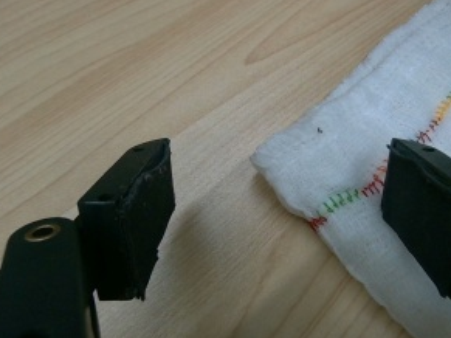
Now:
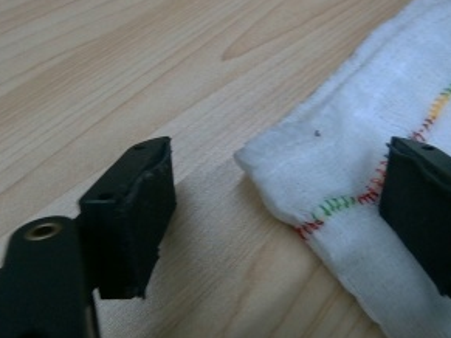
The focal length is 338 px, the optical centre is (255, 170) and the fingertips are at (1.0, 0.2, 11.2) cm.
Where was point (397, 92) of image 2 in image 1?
[405, 94]
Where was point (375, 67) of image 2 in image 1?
[385, 71]
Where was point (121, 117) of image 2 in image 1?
[155, 116]
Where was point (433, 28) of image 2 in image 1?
[440, 34]
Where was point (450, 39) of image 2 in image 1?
out of view
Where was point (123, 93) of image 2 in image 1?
[156, 95]
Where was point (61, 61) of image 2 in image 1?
[100, 65]
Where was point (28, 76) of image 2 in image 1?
[72, 80]
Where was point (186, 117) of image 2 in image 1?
[213, 116]
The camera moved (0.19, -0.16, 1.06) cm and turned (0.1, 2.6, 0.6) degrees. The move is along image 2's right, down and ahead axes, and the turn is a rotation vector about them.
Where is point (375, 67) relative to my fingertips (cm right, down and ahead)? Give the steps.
Same point in image 1: (385, 71)
Lens distortion: small
Without the rotation = (385, 71) rotated by (-0.1, -2.6, -0.6) degrees = (367, 72)
Parallax in x = 367 − 375 = -8 px, too small to triangulate
Estimated depth ≈ 11.2 cm
Right of the camera = (x − centre x) × depth ÷ focal length = (375 − 255) × 11.2 ÷ 338 = 4.0 cm
Down from the camera = (y − centre y) × depth ÷ focal length = (67 − 170) × 11.2 ÷ 338 = -3.4 cm
Offset = (right, down, depth) − fingertips = (4.0, -3.4, 11.2) − (1.0, 0.2, 11.2) = (3.0, -3.6, 0.0) cm
Between the fingers? no
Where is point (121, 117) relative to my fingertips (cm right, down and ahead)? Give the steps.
Same point in image 1: (155, 116)
Lens distortion: small
Without the rotation = (155, 116) rotated by (-0.1, -2.6, -0.6) degrees = (138, 117)
Parallax in x = 138 − 121 = 17 px
Pixels from centre = 138 − 255 = -117 px
Depth = (focal length × move right − pixels from centre × move ahead) ÷ parallax = (338 × 0.19 − (-117) × 1.06) ÷ 17 = (64.22 − (-124.02)) ÷ 17 = 188.24 ÷ 17 = 11.1 cm
Right of the camera = (x − centre x) × depth ÷ focal length = (121 − 255) × 11.1 ÷ 338 = -4.4 cm
Down from the camera = (y − centre y) × depth ÷ focal length = (117 − 170) × 11.1 ÷ 338 = -1.7 cm
Offset = (right, down, depth) − fingertips = (-4.4, -1.7, 11.1) − (1.0, 0.2, 11.2) = (-5.4, -1.9, -0.1) cm
Between the fingers? no
